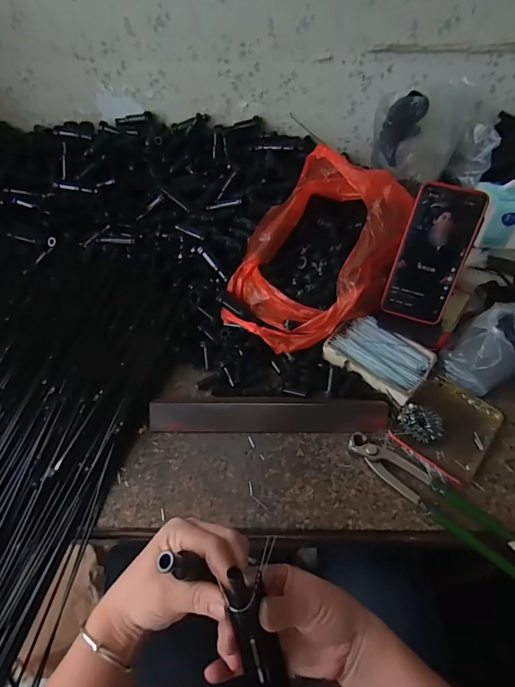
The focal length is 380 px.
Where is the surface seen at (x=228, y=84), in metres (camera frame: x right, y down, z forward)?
(-0.051, -0.448, 0.663)

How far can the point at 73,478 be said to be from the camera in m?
0.415

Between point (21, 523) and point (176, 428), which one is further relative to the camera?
point (176, 428)

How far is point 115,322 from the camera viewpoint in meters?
0.512

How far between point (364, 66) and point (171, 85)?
32.7 centimetres

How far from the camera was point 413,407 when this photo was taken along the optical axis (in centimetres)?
47.2

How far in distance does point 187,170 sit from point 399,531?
0.622 m

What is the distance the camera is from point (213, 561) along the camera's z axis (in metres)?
0.272

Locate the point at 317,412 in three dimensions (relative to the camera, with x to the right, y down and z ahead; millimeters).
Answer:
(74, 85, 475)

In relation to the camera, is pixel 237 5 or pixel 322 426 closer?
pixel 322 426

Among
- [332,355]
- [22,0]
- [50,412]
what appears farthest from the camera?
[22,0]

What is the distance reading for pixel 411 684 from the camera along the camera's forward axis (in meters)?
0.281

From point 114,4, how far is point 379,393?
693 millimetres

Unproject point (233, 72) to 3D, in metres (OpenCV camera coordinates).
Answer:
(-0.041, -0.458, 0.649)

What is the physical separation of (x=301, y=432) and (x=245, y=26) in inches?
24.53

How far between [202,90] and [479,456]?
0.709 m

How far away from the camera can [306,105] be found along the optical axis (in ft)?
2.249

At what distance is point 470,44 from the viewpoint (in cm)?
61.0

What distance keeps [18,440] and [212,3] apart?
66.8 cm

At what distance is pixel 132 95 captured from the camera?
2.233ft

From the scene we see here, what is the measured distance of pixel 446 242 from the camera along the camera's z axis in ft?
1.523

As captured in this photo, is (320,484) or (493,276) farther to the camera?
(493,276)

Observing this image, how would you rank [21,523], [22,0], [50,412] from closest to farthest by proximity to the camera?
[21,523]
[50,412]
[22,0]
